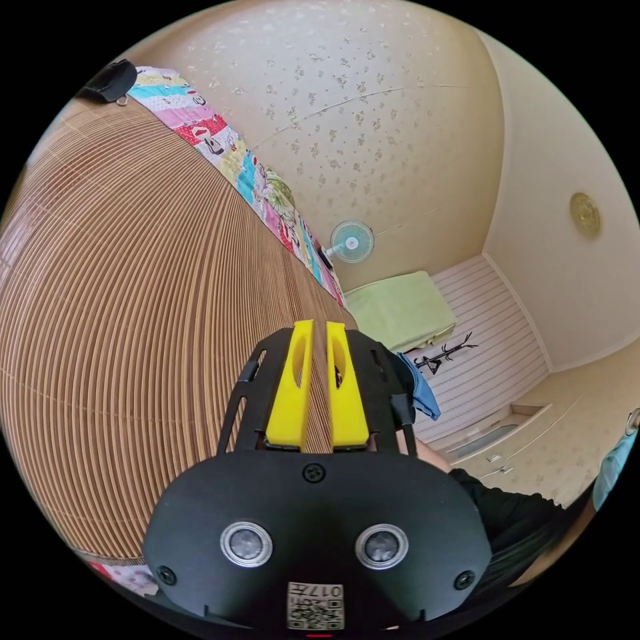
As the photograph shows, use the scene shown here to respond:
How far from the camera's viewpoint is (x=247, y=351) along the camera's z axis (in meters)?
0.335

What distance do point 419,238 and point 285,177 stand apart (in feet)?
5.276

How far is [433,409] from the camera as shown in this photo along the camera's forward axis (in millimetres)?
750

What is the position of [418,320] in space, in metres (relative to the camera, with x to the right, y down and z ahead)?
(1.154, -0.079, 2.100)

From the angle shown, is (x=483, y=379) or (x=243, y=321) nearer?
(x=243, y=321)

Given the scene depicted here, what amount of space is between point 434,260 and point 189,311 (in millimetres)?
2814

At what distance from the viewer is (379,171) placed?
118.1 cm

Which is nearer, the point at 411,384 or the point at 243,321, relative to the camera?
the point at 243,321

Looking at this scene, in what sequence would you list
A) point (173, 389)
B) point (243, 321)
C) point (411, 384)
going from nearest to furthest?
1. point (173, 389)
2. point (243, 321)
3. point (411, 384)

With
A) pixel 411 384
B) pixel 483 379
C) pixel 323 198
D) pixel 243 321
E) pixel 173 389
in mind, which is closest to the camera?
pixel 173 389

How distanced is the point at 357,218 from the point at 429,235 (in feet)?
3.270

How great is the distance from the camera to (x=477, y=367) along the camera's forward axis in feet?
6.328

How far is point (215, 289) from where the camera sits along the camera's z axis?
0.313 metres

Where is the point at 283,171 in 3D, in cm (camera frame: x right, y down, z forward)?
(-27.6, -109.9, 105.3)

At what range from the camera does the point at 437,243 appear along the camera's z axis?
78.26 inches

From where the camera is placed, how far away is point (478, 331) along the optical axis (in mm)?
2046

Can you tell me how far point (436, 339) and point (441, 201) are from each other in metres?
1.626

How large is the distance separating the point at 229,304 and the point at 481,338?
286.7 cm

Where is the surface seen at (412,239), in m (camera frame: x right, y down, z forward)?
(1.026, -1.002, 1.876)

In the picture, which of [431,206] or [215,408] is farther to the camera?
[431,206]

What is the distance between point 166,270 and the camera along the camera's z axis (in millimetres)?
220

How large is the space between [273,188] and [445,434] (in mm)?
3031

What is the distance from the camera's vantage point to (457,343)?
6.939 feet
